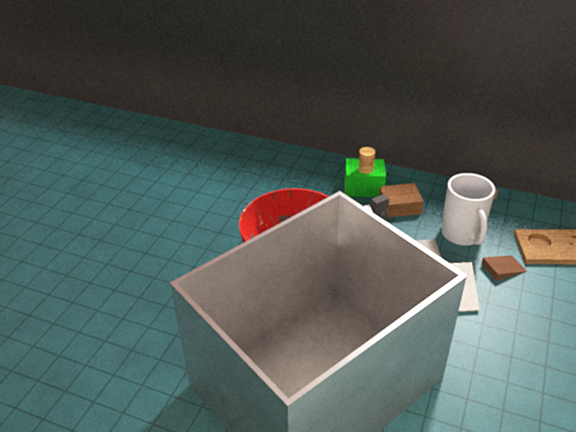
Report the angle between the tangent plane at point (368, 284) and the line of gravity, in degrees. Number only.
0
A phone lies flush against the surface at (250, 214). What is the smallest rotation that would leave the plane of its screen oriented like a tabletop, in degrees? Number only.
82
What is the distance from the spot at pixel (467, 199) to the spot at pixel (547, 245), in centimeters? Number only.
18.7
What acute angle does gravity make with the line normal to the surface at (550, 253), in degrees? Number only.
0
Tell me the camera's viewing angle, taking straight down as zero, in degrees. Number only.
51
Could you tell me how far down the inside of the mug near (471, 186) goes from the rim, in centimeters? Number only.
9.7
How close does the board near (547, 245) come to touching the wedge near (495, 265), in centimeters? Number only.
0.8
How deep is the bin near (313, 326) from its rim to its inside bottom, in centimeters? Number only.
20.3
